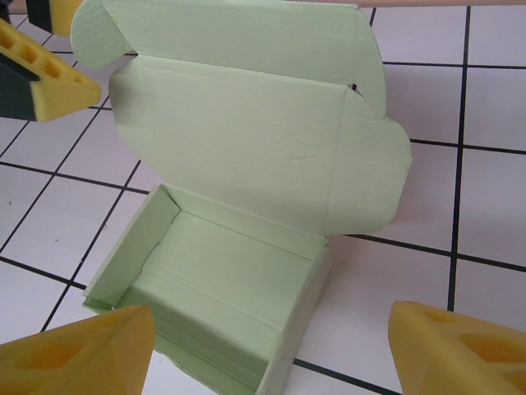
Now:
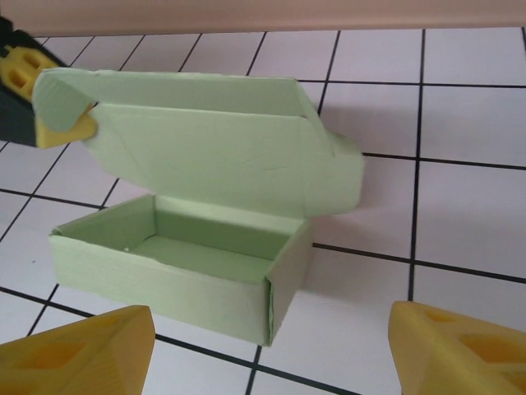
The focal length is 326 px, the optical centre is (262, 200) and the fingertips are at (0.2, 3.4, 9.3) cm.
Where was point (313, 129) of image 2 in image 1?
[361, 105]
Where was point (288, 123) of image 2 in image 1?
[333, 95]
